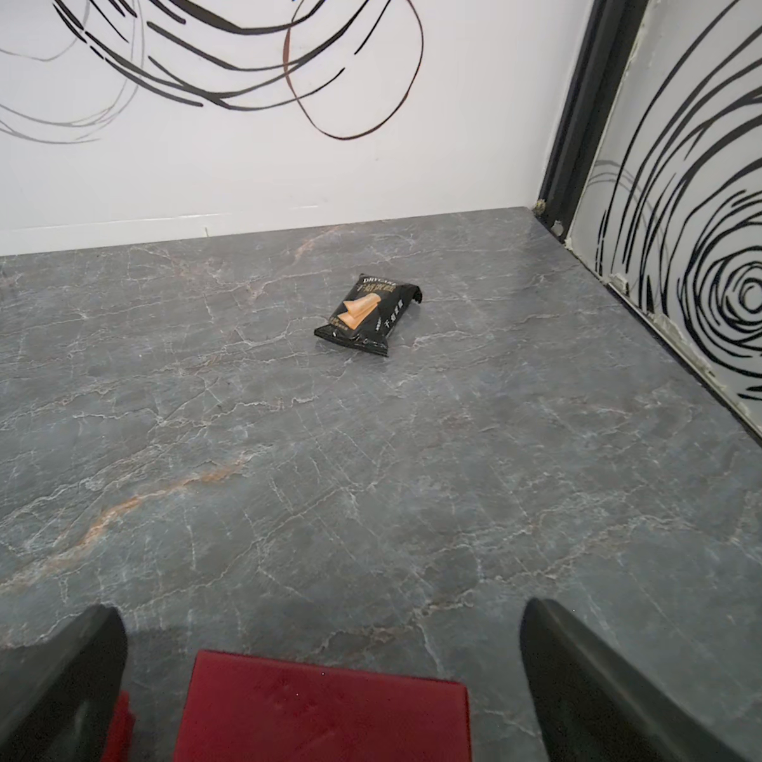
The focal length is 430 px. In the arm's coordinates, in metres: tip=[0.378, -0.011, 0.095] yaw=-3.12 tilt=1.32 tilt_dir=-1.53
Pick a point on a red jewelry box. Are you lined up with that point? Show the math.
Red jewelry box: pixel (327, 705)
Spot straight below the gripper: (332, 692)
Offset right in the image ≈ -0.001 m
Offset up in the image ≈ -0.003 m
Image right, in the arm's axes = (cos(yaw), sin(yaw)) = (cos(-3.12), sin(-3.12)) = (-1.000, -0.022)
Image up, in the arm's axes = (-sin(yaw), cos(yaw)) = (0.022, -1.000)
Move = offset right × image right + offset up × image up = -0.001 × (-1.000, -0.022) + (-0.003) × (0.022, -1.000) = (0.001, 0.003) m
Goal = tip + move = (0.378, -0.011) + (0.001, 0.003) = (0.379, -0.008) m
Length of the move = √(0.001² + 0.003²) = 0.003 m
Lined up (within 0.02 m)? 0.003 < 0.02, so yes
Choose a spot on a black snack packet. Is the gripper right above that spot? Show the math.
Black snack packet: pixel (367, 314)
Spot straight below the gripper: (332, 692)
Offset right in the image ≈ 0.024 m
Offset up in the image ≈ 0.206 m
Image right, in the arm's axes = (cos(yaw), sin(yaw)) = (cos(-3.12), sin(-3.12)) = (-1.000, -0.022)
Image up, in the arm's axes = (-sin(yaw), cos(yaw)) = (0.022, -1.000)
Move = offset right × image right + offset up × image up = 0.024 × (-1.000, -0.022) + 0.206 × (0.022, -1.000) = (-0.019, -0.207) m
Goal = tip + move = (0.378, -0.011) + (-0.019, -0.207) = (0.359, -0.218) m
Length of the move = √((-0.019)² + (-0.207)²) = 0.208 m
Lined up (within 0.02 m)? 0.208 ≥ 0.02, so no
